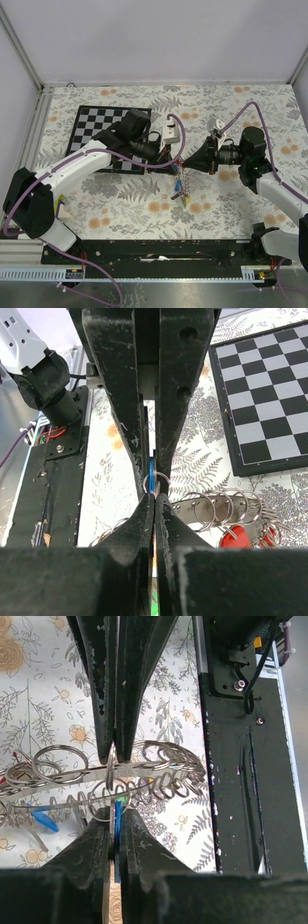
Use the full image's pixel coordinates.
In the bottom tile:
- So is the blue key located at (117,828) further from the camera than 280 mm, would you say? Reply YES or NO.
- NO
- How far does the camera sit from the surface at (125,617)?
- 93 mm
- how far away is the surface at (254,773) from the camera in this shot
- 404 mm
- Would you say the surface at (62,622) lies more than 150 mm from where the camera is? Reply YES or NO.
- YES
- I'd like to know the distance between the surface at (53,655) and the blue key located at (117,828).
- 292 mm
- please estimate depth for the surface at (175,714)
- 385 mm
